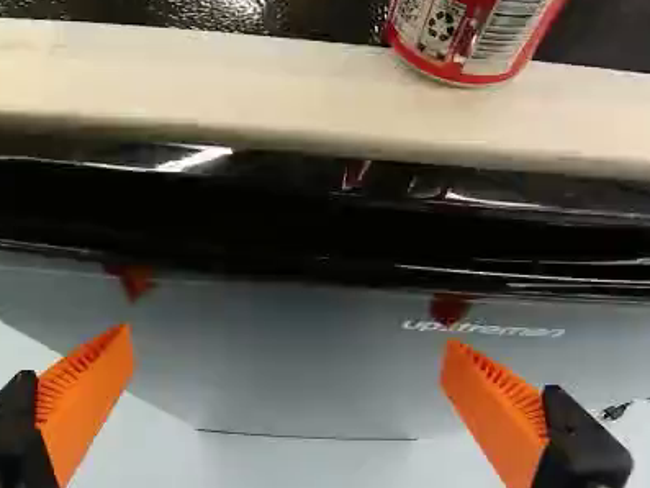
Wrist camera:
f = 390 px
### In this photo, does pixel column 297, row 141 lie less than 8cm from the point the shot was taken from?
Nope

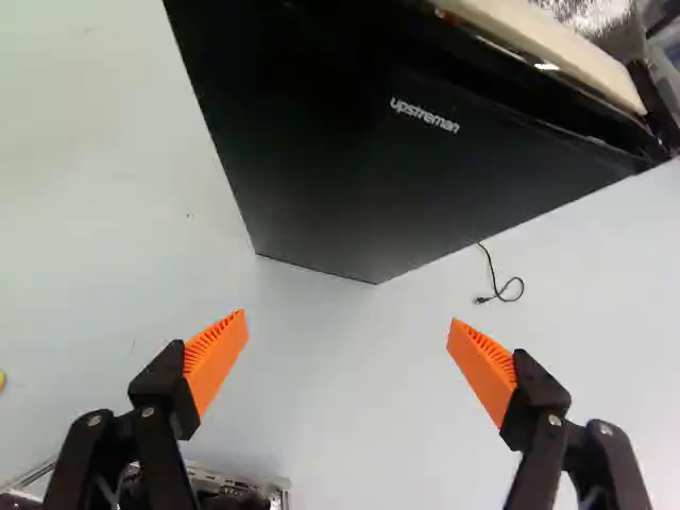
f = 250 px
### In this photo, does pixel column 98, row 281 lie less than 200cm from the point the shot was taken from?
Yep

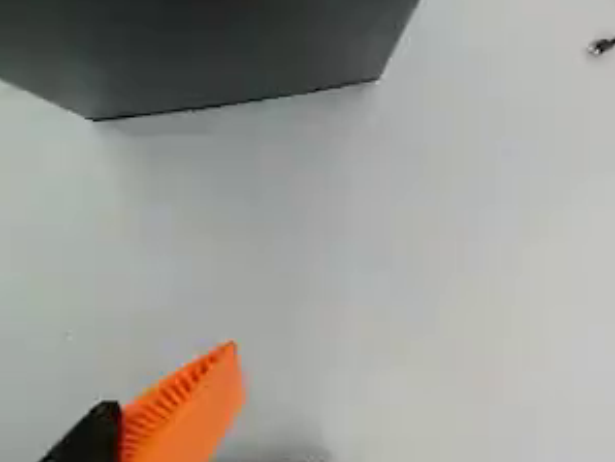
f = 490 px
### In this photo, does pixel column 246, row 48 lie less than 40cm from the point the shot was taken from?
Nope

